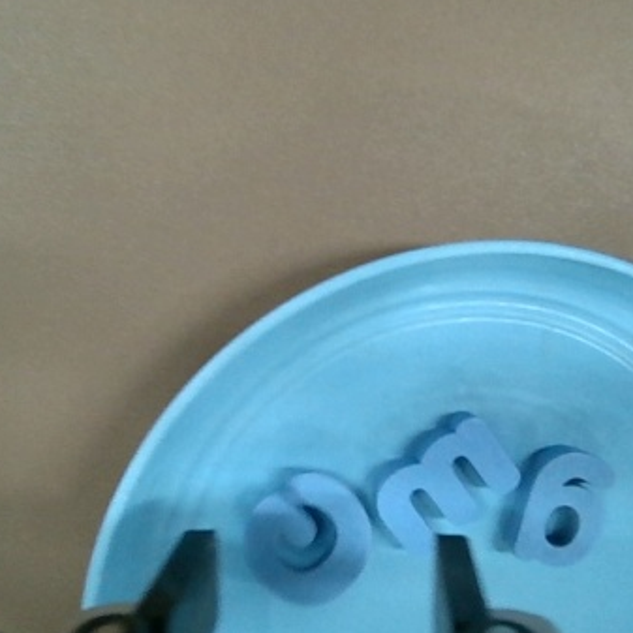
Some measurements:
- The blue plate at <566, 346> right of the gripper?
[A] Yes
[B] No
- [A] Yes
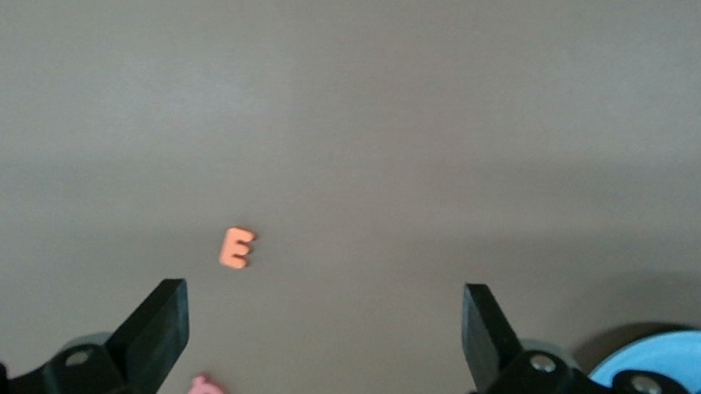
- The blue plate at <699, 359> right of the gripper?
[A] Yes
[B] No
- [A] Yes
